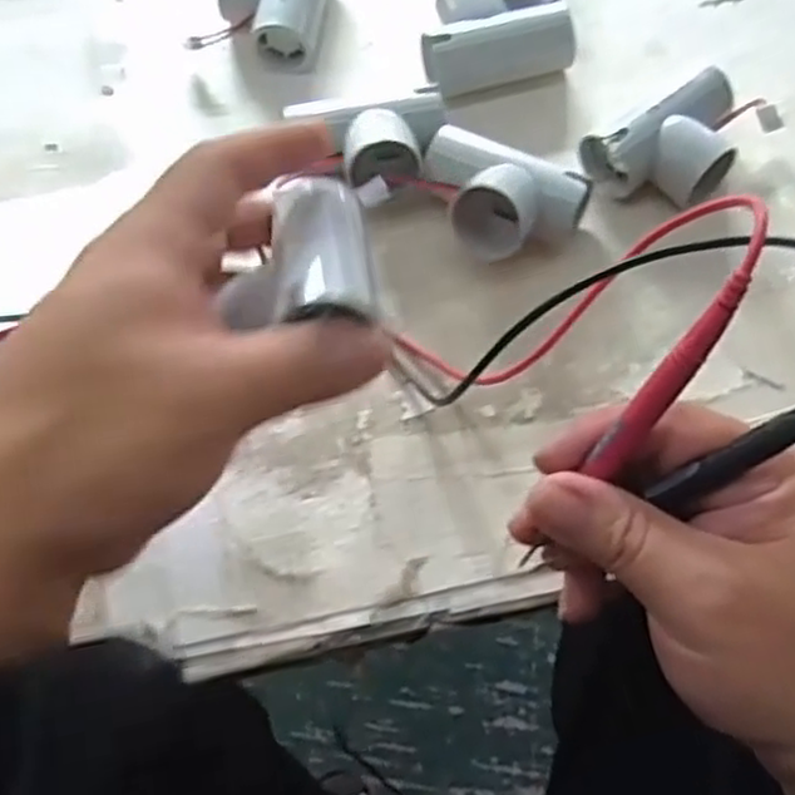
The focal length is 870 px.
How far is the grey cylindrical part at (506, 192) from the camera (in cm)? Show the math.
Edge pixels: (422, 168), (578, 225)
Physical size ~ 7.6 cm
Size in pixels = sqrt((578 - 422)**2 + (225 - 168)**2) = 166 px
Distance from the camera = focal length * physical size / size in pixels = 870 * 7.6 / 166 = 39.8 cm
